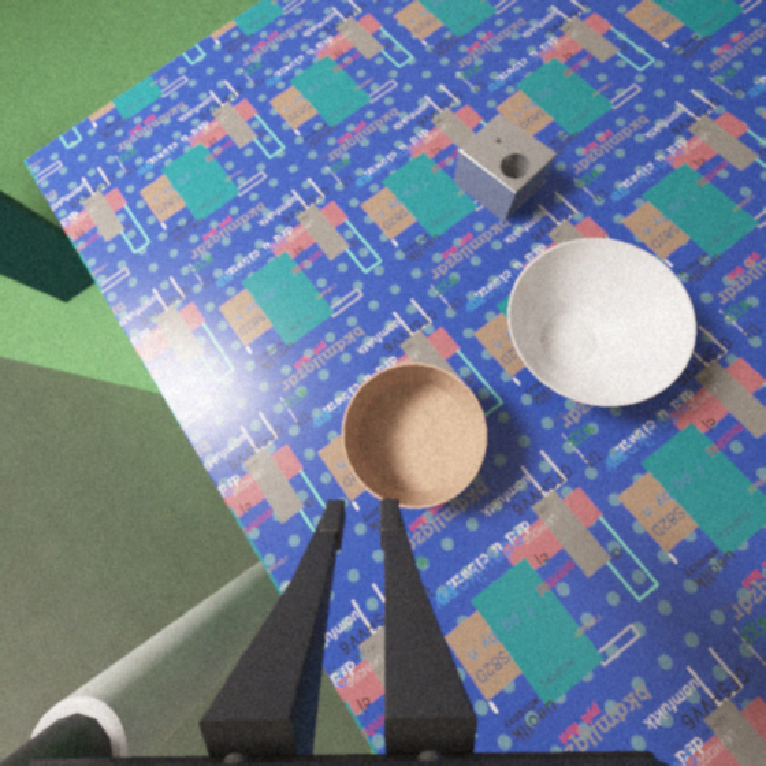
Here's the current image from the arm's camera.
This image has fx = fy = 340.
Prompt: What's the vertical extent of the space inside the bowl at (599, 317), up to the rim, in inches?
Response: 2.1

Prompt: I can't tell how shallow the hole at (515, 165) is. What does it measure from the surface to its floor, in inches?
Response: 1.0

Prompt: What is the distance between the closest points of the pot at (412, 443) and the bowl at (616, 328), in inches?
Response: 1.8

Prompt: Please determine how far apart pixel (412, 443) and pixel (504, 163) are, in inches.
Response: 11.3

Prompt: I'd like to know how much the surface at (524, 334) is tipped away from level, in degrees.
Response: 51

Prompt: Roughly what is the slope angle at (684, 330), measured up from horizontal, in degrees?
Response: 57

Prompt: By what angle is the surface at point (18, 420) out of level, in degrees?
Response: 90

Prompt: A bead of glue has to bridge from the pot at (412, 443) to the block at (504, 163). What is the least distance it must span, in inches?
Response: 7.2

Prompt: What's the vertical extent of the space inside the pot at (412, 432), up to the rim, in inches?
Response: 1.8

